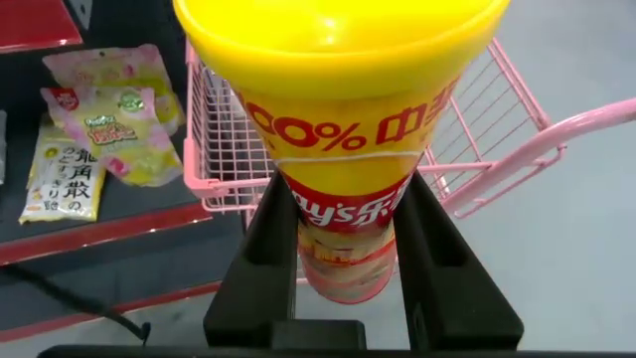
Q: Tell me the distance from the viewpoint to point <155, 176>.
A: 614mm
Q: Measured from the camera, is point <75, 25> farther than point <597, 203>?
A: no
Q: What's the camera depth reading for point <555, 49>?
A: 1677mm
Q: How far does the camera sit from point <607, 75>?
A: 1616mm
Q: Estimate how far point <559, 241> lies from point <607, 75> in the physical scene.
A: 1095mm
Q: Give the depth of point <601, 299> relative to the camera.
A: 1039mm
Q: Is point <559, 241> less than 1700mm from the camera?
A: yes
